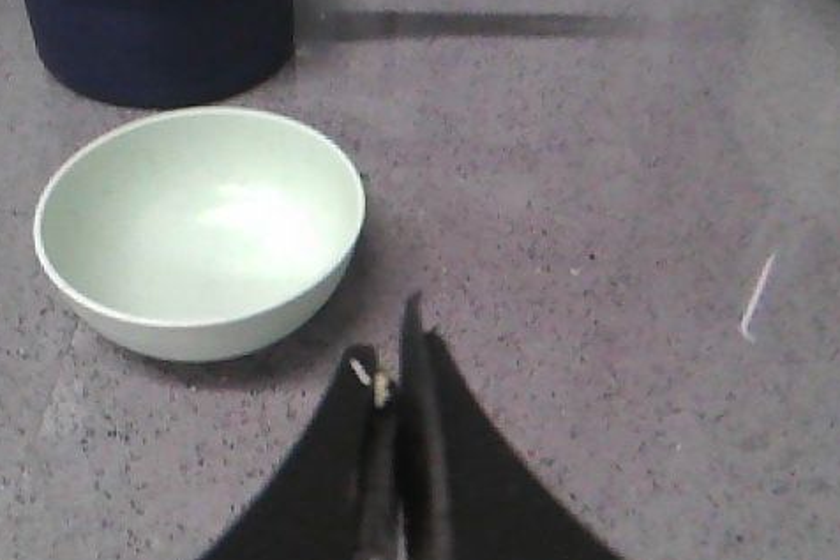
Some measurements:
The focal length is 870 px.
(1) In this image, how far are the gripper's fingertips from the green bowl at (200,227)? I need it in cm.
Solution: 31.9 cm.
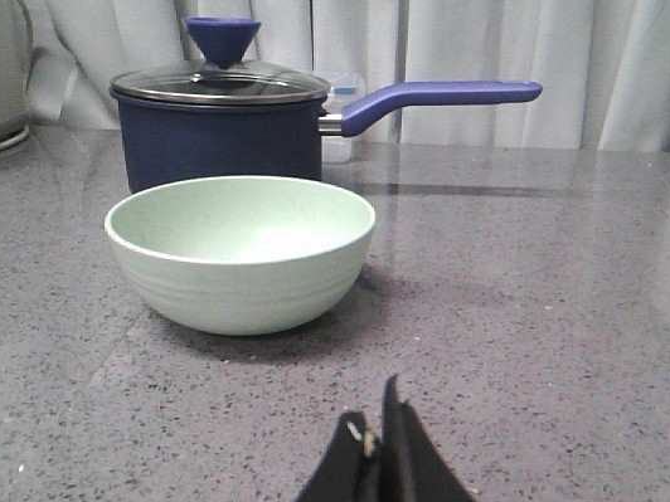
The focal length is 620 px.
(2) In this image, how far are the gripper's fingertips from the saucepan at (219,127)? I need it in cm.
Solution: 36.4 cm.
